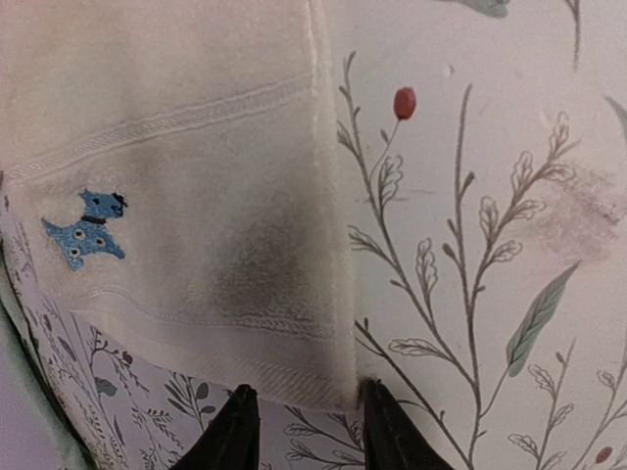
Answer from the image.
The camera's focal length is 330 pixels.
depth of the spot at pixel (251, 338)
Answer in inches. 4.3 inches
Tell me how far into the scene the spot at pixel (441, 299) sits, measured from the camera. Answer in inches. 3.1 inches
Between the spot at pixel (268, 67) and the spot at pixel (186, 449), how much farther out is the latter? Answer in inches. 2.6 inches
